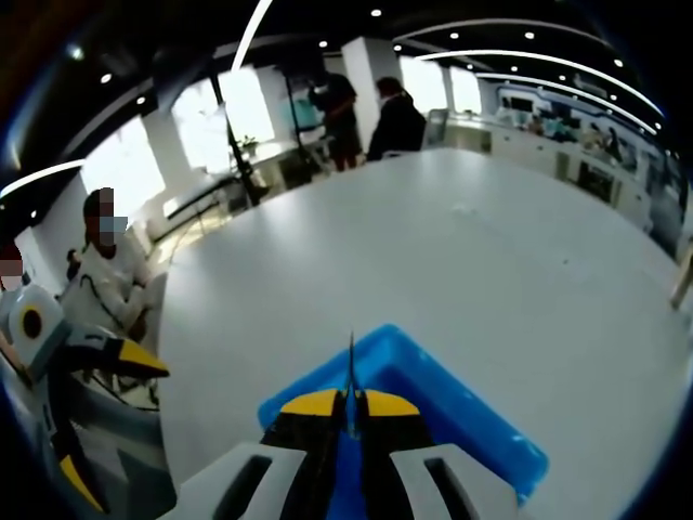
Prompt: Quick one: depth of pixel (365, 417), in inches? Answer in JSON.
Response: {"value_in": 3}

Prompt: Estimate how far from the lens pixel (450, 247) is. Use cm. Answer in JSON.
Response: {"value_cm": 32}

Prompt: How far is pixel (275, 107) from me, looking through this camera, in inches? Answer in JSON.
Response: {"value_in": 118}

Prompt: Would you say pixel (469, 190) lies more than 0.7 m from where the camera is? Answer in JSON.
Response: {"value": false}

